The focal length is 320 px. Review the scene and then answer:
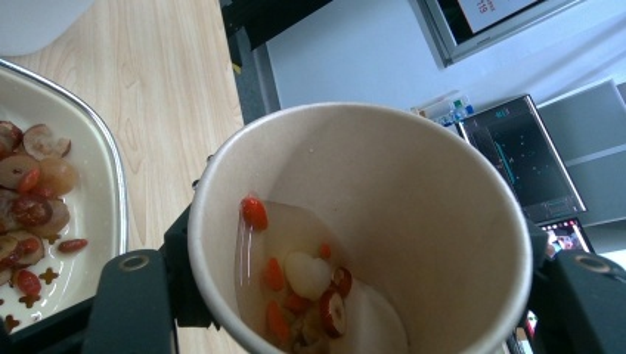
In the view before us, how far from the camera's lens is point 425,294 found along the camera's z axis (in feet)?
0.336

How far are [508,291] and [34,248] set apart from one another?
0.173 meters

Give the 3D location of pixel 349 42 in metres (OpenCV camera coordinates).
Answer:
(0.188, -0.678, 1.594)

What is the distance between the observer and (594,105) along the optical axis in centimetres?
163.8

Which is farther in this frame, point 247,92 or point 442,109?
point 247,92

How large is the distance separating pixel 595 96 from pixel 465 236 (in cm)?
214.5

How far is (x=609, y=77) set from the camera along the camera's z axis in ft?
5.236

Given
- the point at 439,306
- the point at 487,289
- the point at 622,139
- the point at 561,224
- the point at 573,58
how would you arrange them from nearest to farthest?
the point at 487,289 < the point at 439,306 < the point at 573,58 < the point at 561,224 < the point at 622,139

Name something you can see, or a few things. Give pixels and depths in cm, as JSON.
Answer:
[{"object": "bowl", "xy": [111, 168], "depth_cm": 16.5}]

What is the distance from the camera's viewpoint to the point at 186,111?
1.339ft

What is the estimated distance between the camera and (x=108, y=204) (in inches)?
6.37

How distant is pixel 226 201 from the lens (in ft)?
0.275

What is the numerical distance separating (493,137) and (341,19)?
97.9 centimetres

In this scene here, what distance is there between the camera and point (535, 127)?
1539 mm

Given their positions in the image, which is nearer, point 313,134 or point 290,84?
point 313,134

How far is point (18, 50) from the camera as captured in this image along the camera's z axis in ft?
0.837

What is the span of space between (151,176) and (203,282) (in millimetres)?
309

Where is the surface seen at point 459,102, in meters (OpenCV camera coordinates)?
(0.644, -0.327, 1.385)
